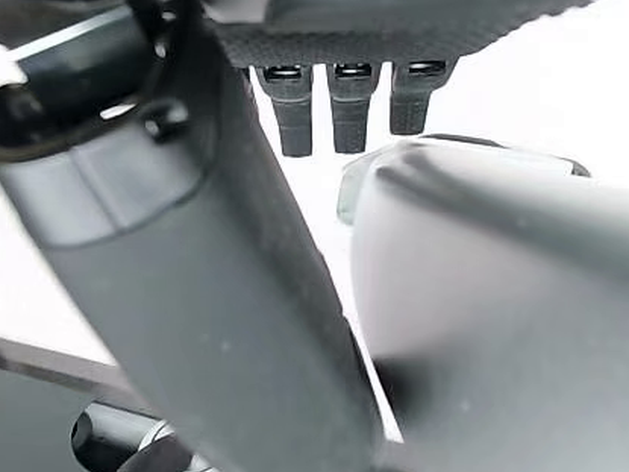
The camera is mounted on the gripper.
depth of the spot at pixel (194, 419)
approx. 7.4 cm
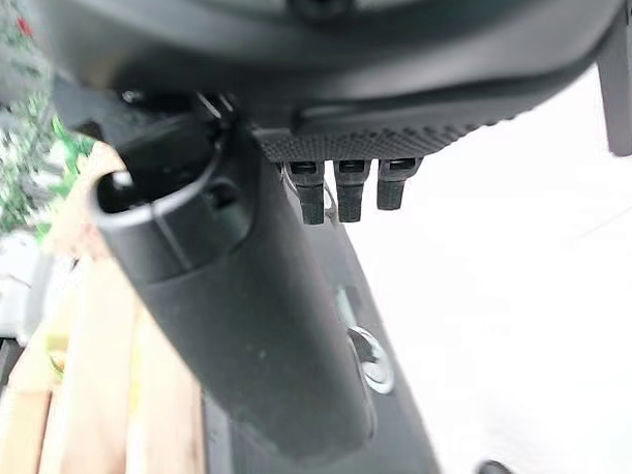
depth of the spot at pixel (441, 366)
approx. 58.2 cm
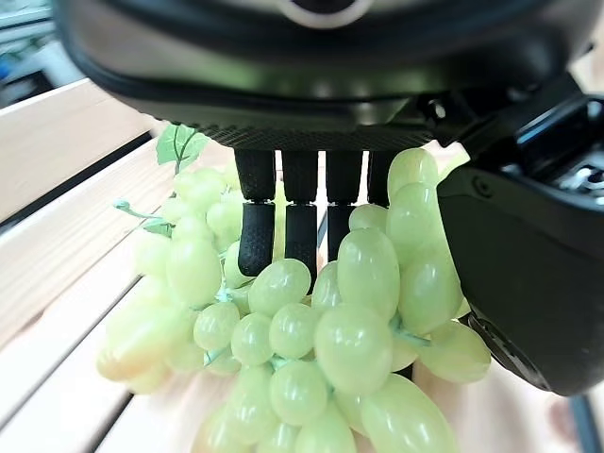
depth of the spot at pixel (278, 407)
approx. 8.2 cm
